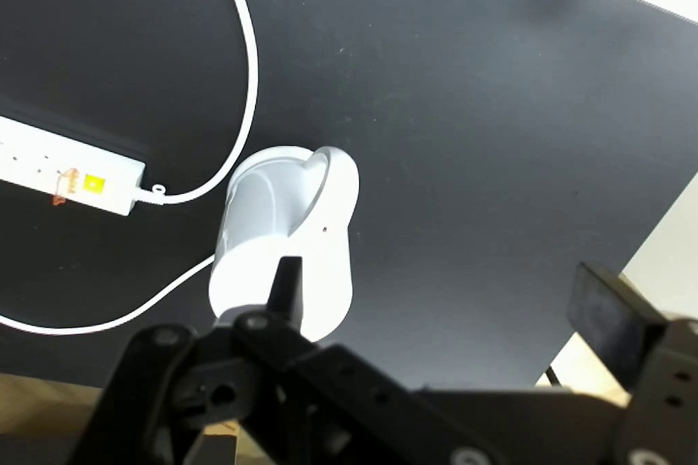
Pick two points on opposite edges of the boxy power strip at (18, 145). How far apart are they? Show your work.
Physical size ≈ 6.0 cm
Endpoints: (7, 181), (26, 124)
Apparent size = √((26 - 7)² + (181 - 124)²) = 60 px
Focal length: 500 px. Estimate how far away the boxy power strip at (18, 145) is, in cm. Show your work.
Depth = focal length × physical size / apparent size = 500 × 6.0 / 60 = 50.0 cm
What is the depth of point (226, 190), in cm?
56.9
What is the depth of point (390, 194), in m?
0.589
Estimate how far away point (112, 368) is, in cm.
70.5
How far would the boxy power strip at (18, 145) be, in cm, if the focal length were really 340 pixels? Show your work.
Depth = focal length × physical size / apparent size = 340 × 6.0 / 60 = 34.0 cm
